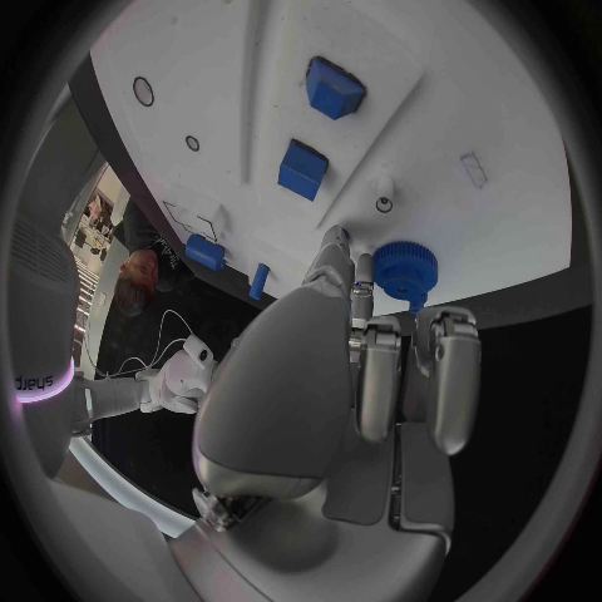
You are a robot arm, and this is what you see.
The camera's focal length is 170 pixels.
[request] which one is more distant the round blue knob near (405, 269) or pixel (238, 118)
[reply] round blue knob near (405, 269)
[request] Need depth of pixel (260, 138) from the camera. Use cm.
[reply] 8.4
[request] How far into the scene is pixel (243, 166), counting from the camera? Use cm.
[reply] 10.0
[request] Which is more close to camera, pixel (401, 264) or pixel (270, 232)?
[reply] pixel (401, 264)
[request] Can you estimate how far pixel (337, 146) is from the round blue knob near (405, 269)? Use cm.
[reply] 8.8
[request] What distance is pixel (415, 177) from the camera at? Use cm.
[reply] 7.0
